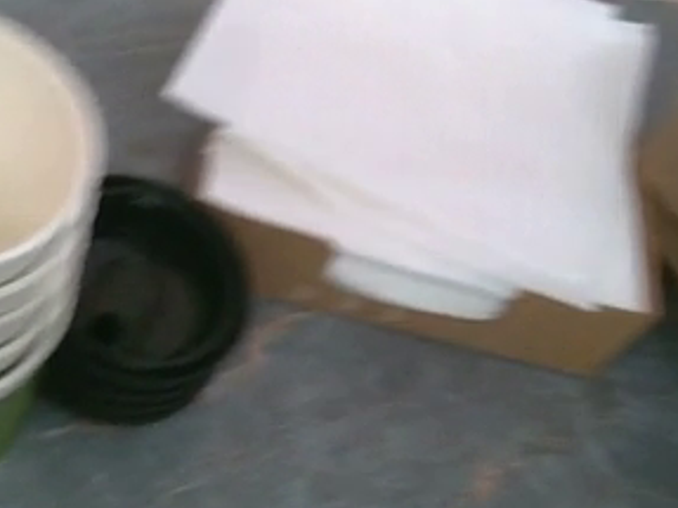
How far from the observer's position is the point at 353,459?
0.393 metres

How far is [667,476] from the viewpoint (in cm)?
43.9

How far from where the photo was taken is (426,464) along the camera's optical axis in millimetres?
403

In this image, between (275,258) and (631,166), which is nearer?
(275,258)

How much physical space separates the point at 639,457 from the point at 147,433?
0.226 m

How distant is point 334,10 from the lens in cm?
45.7

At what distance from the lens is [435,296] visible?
0.410 metres

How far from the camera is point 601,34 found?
514mm

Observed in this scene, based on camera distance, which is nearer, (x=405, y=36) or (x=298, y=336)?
(x=298, y=336)

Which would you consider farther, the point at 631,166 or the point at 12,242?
the point at 631,166

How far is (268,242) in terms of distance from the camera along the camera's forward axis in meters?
0.390

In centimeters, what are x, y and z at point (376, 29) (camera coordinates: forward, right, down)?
(46.1, 1.8, -11.1)

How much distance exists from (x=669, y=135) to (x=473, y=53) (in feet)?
0.334

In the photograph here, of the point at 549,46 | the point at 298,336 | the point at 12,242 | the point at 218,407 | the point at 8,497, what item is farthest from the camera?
the point at 549,46

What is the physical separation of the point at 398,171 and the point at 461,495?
141 mm

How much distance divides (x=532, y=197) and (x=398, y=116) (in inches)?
2.79

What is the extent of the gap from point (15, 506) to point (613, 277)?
268 millimetres

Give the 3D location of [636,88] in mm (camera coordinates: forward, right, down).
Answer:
(498, 154, -86)

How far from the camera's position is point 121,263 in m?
0.363

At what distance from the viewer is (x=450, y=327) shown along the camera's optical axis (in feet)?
1.412

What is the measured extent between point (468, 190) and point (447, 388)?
9.0 cm

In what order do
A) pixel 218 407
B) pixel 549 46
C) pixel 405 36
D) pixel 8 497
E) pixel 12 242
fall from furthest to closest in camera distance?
pixel 549 46 > pixel 405 36 > pixel 218 407 > pixel 8 497 > pixel 12 242

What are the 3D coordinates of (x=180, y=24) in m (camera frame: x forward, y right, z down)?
(0.513, -0.089, -0.128)
